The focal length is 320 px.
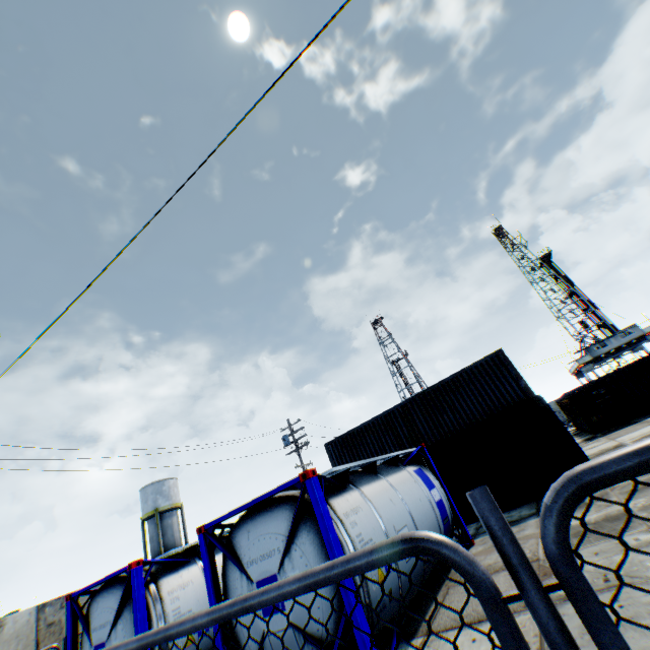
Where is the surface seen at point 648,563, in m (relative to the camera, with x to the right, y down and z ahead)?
(4.77, 3.51, 4.79)

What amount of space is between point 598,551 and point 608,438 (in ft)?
52.3

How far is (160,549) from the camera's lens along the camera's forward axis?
3459 centimetres

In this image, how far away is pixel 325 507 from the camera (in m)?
5.25

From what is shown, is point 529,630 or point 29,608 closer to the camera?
point 529,630

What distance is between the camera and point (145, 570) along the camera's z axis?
7789 millimetres

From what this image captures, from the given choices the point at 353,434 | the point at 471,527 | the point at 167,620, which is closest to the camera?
the point at 167,620

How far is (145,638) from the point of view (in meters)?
1.54

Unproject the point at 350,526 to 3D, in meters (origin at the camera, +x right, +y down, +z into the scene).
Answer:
(0.45, 3.48, 5.62)

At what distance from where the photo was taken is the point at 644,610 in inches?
153

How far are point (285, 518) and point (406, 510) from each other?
3297mm

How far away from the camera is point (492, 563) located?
7.48 meters

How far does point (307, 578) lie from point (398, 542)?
0.40 meters

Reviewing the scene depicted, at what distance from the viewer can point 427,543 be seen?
1018 millimetres

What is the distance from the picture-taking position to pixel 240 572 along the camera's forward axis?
574 centimetres

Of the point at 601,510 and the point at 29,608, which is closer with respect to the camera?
the point at 601,510

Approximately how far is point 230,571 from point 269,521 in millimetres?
1296

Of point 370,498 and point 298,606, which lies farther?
point 370,498

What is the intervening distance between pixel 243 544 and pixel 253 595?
18.3 feet

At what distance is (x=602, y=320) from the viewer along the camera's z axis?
5088 cm

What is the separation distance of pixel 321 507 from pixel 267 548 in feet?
4.39

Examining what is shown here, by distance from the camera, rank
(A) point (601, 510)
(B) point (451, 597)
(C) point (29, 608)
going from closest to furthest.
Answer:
(B) point (451, 597) < (A) point (601, 510) < (C) point (29, 608)

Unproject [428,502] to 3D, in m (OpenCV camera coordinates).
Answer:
(2.75, 4.73, 8.68)
